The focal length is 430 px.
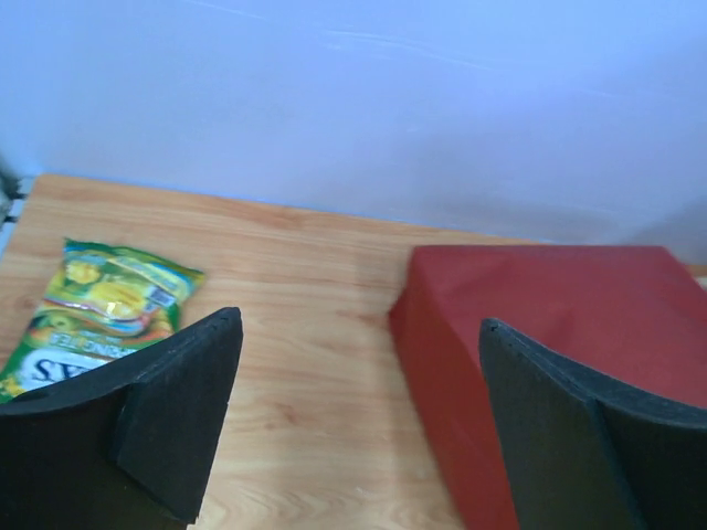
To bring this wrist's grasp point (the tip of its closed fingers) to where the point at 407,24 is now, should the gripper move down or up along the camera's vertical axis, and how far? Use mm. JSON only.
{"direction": "up", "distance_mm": 203}

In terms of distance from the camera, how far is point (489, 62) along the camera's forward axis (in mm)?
351

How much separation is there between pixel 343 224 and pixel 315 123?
14.9cm

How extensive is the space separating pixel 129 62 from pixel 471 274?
341 millimetres

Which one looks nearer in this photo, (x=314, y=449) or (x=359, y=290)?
(x=314, y=449)

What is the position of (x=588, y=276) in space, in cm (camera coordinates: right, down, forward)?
(19.7, 0.7, 37.0)

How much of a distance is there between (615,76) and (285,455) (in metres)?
0.445

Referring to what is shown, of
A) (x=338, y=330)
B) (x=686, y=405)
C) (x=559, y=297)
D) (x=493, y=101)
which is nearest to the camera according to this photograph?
(x=686, y=405)

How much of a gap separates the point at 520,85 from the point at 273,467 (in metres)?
0.406

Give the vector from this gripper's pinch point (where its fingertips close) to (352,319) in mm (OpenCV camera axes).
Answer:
(-7, 38, 331)

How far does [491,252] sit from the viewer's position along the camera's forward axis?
0.400m

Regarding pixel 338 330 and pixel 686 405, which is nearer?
pixel 686 405

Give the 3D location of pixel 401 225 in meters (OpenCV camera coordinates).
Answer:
(0.053, -0.055, 0.554)

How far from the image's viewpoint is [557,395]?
0.291ft

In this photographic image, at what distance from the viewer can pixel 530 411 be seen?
102mm

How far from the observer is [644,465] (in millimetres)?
61

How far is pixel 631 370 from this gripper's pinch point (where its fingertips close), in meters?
0.236

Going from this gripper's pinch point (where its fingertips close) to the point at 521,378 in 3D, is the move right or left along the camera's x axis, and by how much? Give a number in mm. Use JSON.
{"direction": "right", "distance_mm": 41}

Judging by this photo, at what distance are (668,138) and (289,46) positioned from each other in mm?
375

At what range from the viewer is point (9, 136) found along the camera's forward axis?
0.426 m

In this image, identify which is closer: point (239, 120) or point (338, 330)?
point (239, 120)

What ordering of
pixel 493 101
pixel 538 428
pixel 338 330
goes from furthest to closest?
pixel 338 330
pixel 493 101
pixel 538 428

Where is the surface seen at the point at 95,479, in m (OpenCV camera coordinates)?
(-0.043, 0.034, 0.069)

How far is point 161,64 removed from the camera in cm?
35.5

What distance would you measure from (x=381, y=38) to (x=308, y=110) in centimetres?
9.7

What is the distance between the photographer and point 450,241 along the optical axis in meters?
0.561

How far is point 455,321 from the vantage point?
36.1cm
